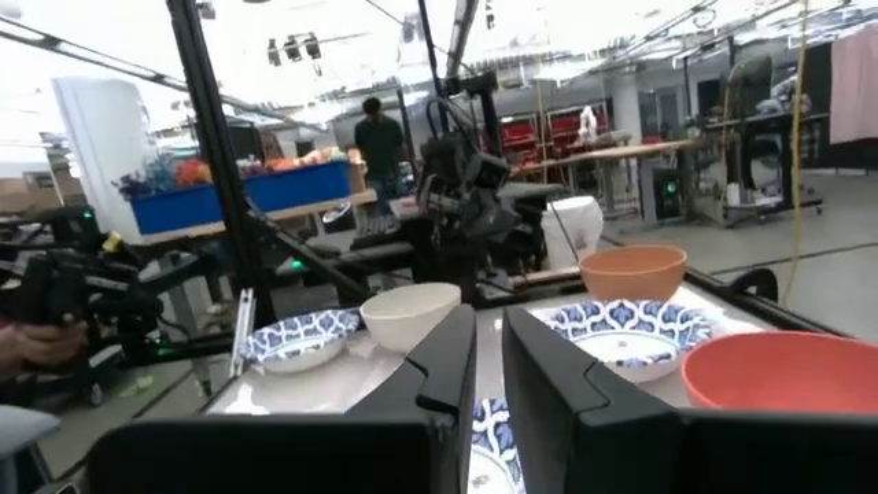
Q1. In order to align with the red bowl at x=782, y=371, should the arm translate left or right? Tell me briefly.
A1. I'd say right.

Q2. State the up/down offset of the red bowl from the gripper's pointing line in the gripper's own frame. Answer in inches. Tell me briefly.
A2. Move 6.9 inches down.

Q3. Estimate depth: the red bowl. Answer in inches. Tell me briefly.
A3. Estimated at 14.9 inches.

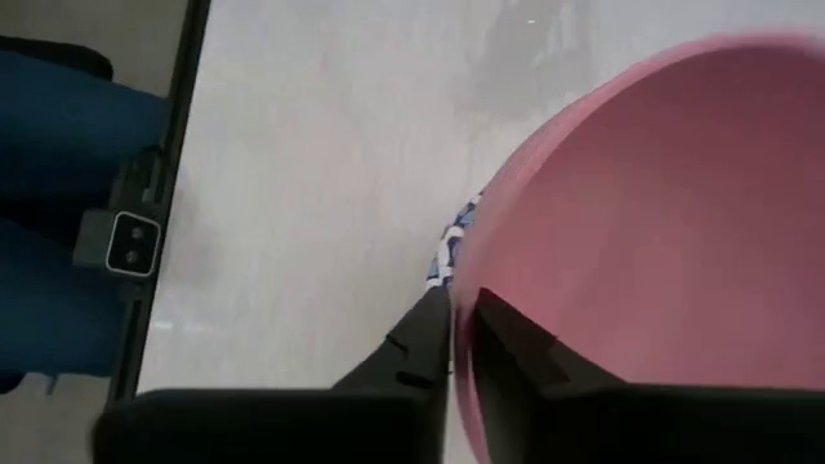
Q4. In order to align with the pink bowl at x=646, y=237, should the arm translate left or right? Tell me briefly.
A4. I'd say right.

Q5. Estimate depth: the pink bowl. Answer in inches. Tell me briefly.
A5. Estimated at 5.4 inches.

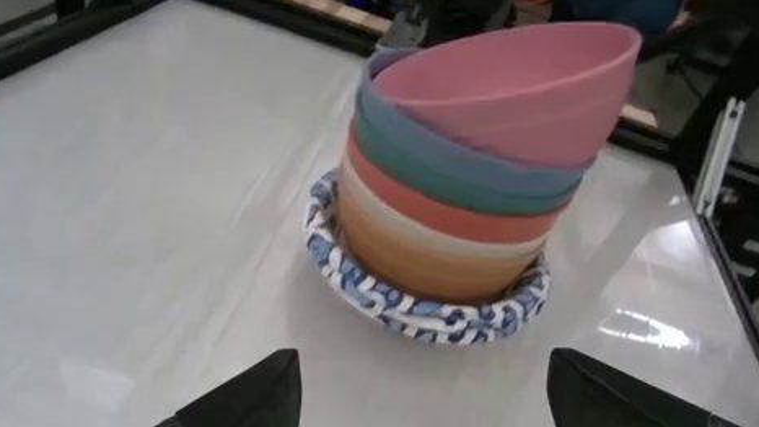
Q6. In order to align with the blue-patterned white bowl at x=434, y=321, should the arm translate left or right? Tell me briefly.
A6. I'd say right.

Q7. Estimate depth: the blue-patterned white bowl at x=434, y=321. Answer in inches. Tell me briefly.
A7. Estimated at 12.7 inches.

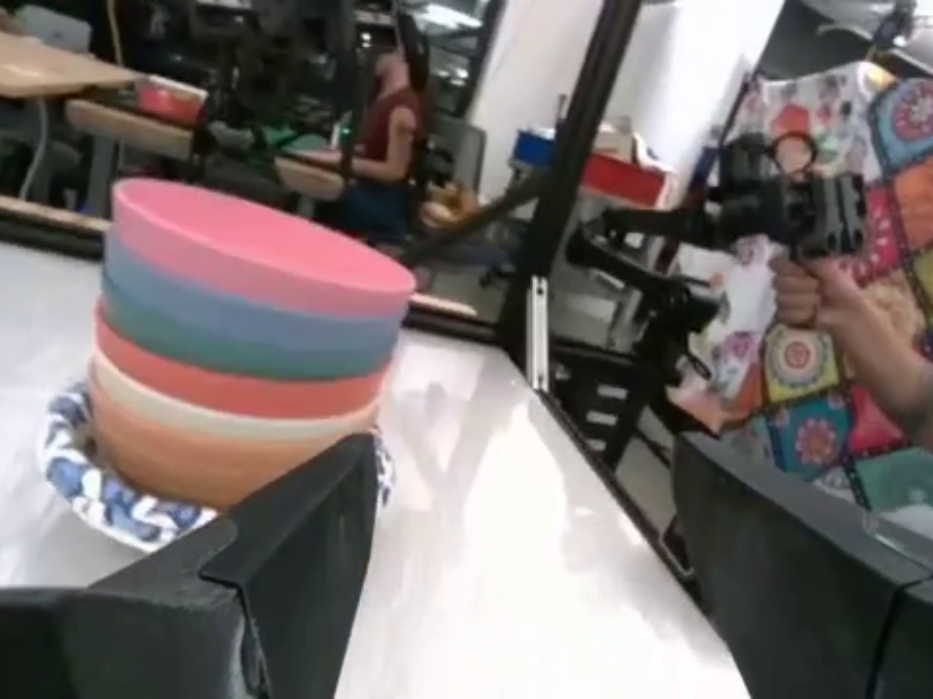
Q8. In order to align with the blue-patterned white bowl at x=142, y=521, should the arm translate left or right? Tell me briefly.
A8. I'd say left.

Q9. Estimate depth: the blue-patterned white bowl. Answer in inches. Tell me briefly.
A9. Estimated at 10.8 inches.

